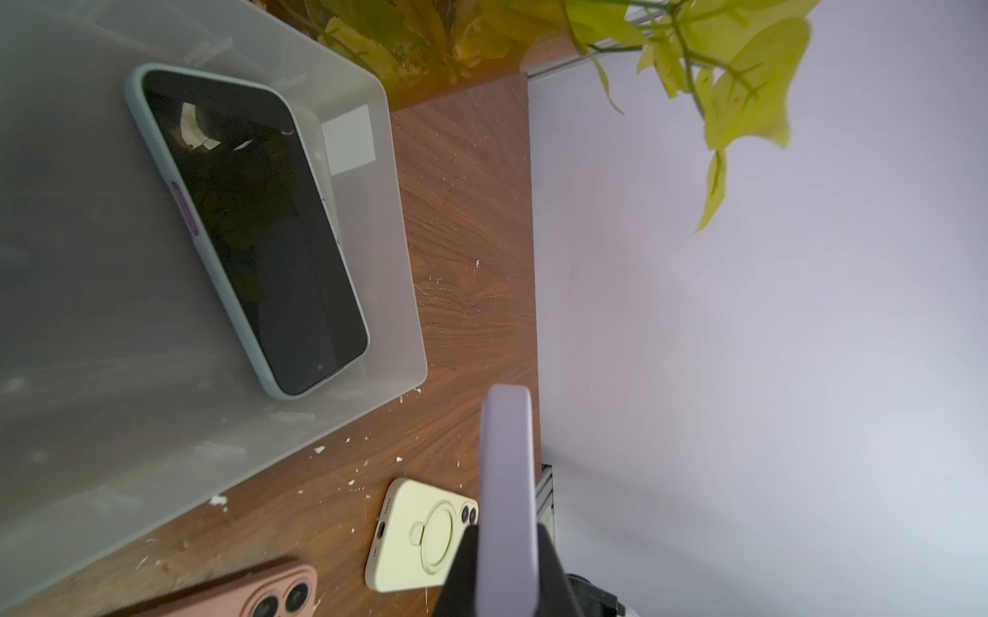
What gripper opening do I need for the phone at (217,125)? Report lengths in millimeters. It's about 76 mm across.
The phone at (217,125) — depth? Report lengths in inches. Its depth is about 6.5 in.
